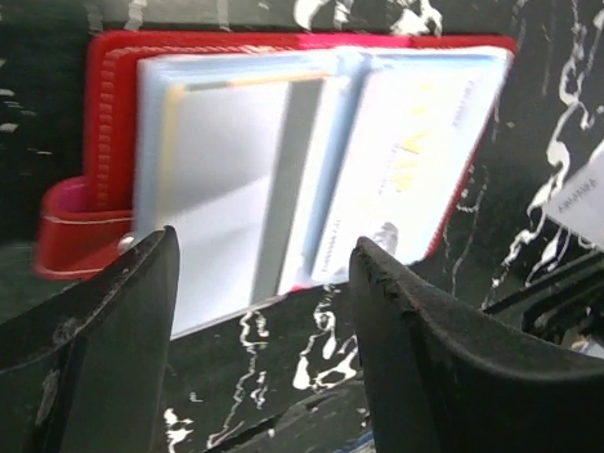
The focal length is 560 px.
Query: How far in front of the end effector tip, along its axis, is the card holder at pixel (x=86, y=215)?
Result: 0.005 metres.
Query: Left or right of the gripper: the card holder at pixel (x=86, y=215)?
Result: Left.
